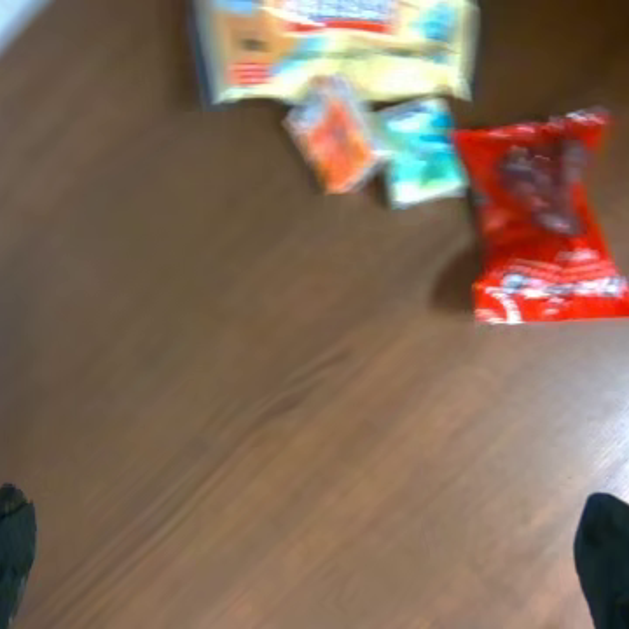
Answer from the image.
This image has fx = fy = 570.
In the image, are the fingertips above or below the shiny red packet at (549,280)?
The fingertips appear below the shiny red packet at (549,280) in the image.
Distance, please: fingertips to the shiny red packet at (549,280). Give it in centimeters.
36.9 cm away.
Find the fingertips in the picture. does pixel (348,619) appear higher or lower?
In the picture, pixel (348,619) appears lower than the fingertips.
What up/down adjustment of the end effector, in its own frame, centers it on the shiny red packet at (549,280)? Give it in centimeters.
Shift 7.8 cm down.
